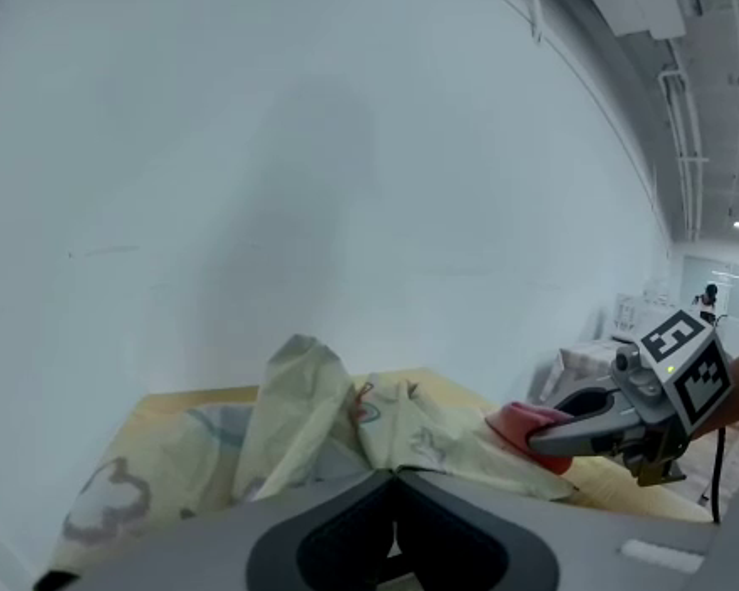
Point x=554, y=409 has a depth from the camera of 187mm.
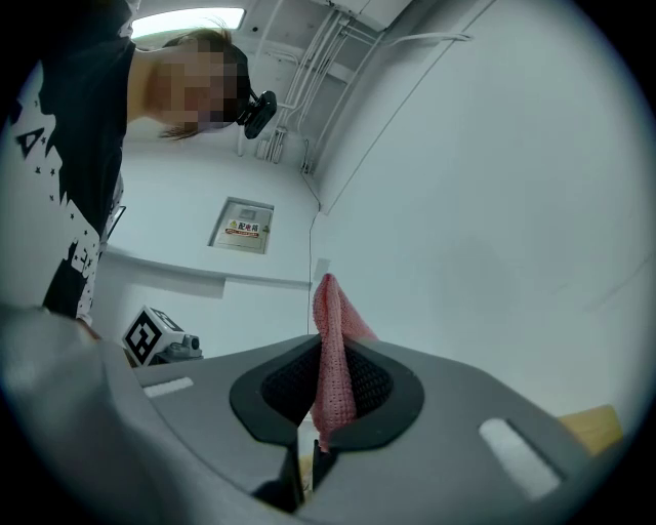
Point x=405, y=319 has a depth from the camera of 536mm.
